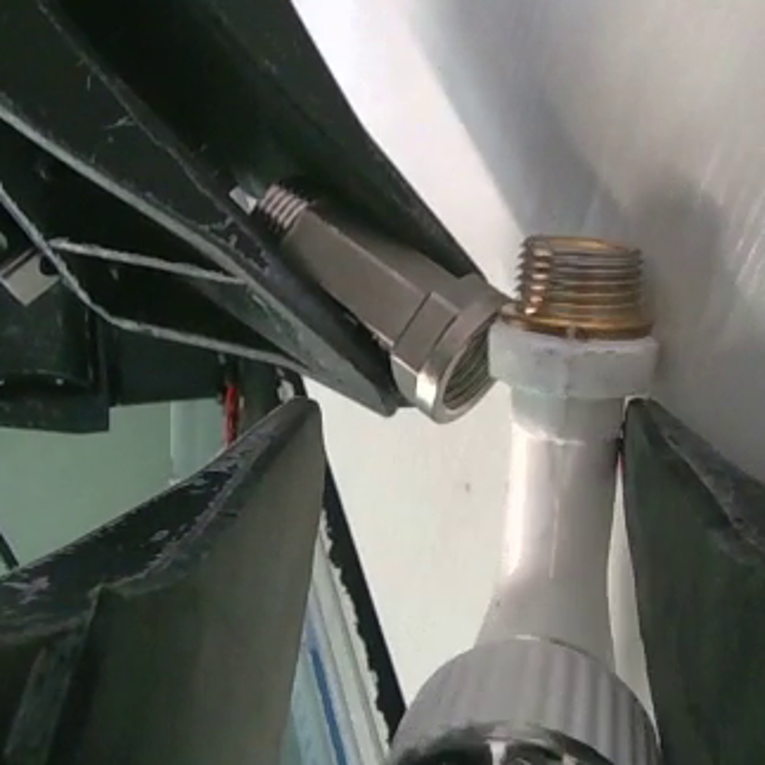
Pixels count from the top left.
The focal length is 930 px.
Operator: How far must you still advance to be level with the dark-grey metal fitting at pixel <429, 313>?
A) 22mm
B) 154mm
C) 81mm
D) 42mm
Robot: A
